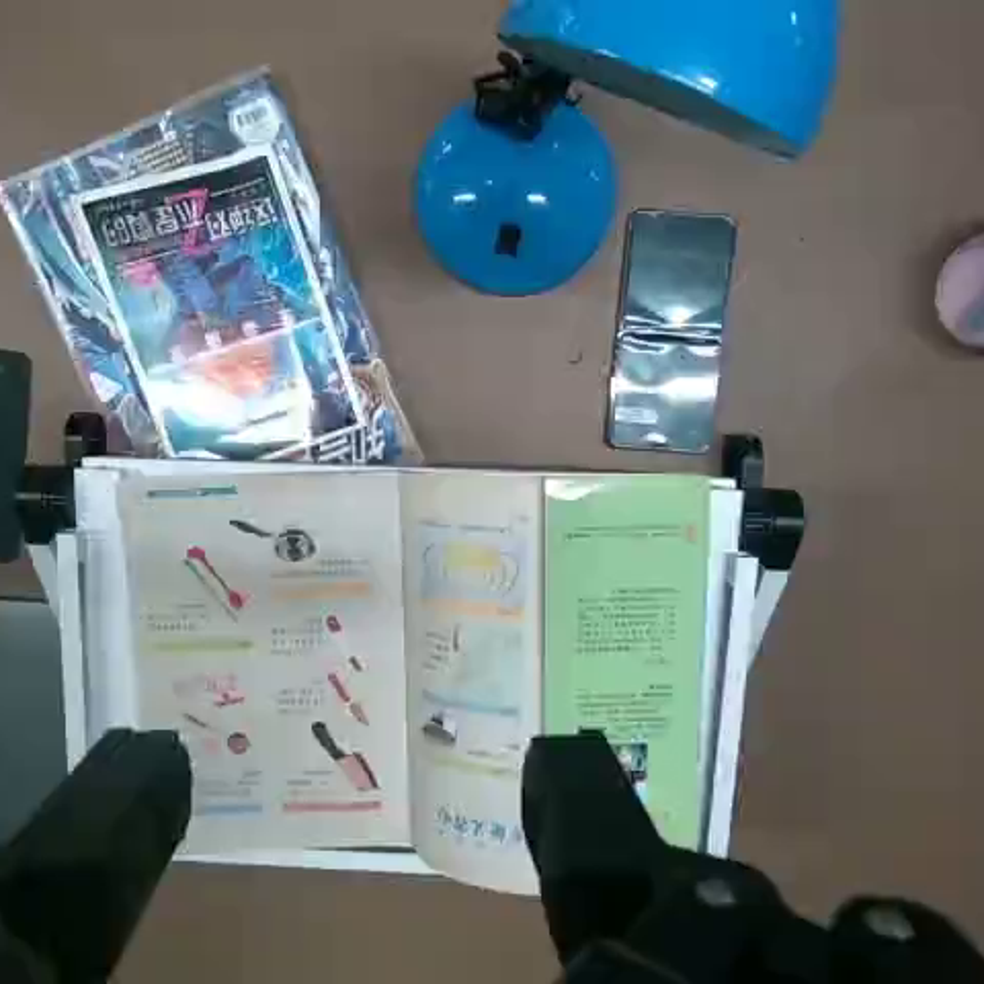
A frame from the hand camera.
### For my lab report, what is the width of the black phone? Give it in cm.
7.6 cm or so.

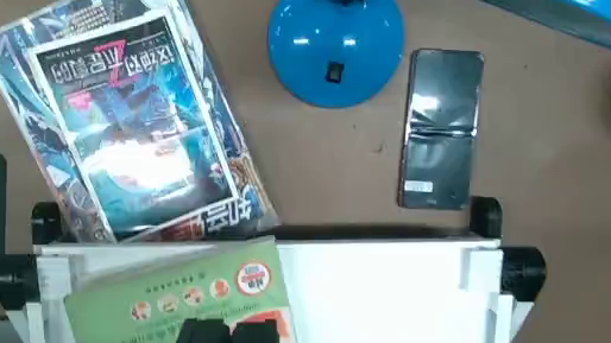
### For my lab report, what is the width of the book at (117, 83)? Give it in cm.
14.1 cm or so.

